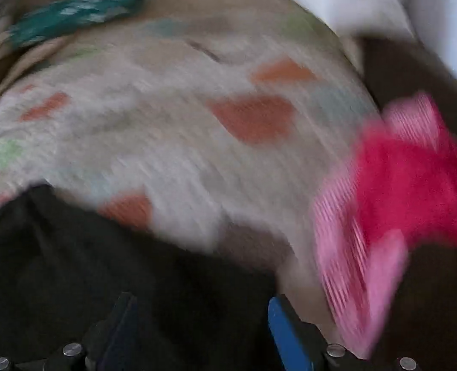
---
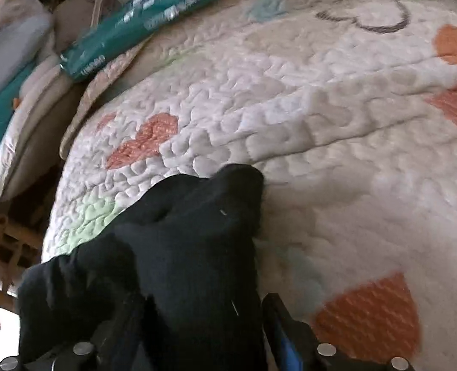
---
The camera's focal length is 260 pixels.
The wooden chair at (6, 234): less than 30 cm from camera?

nope

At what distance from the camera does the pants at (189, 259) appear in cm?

Its depth is about 10.4 cm.

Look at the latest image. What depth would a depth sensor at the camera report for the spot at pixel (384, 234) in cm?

It's 12.7 cm away.

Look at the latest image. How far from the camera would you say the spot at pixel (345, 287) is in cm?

Maybe 12.3 cm.

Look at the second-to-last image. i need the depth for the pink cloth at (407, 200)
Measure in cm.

Maybe 18.4 cm.

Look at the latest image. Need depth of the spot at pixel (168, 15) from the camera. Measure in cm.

Around 31.8 cm.

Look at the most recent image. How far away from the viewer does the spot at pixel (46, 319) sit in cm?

About 12.1 cm from the camera.

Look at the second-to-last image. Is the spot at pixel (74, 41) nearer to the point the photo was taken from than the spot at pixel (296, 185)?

nope

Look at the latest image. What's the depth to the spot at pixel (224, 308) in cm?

Roughly 9.0 cm.

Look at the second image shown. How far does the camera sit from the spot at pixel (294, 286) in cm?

Depth: 13.6 cm.

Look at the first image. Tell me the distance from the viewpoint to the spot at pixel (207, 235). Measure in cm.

Its depth is about 22.4 cm.

